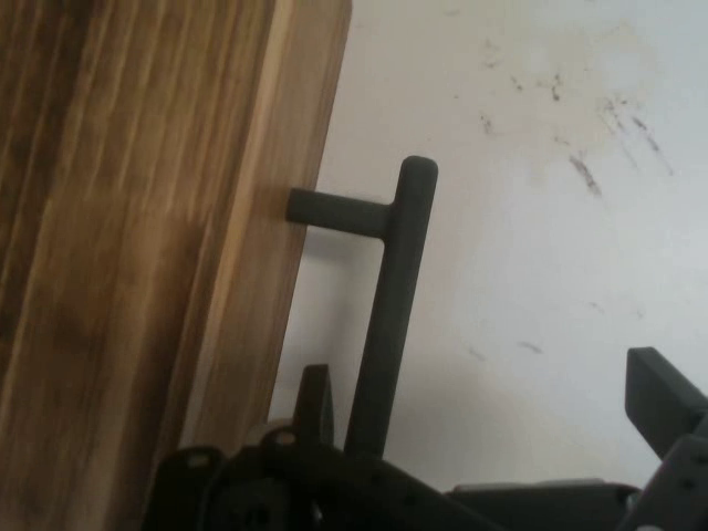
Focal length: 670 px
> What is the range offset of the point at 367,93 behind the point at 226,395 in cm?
10.0 centimetres
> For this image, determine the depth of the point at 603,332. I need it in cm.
31.0 centimetres
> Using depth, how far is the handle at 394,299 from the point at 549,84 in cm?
13.9 centimetres
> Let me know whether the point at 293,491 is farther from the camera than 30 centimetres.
no
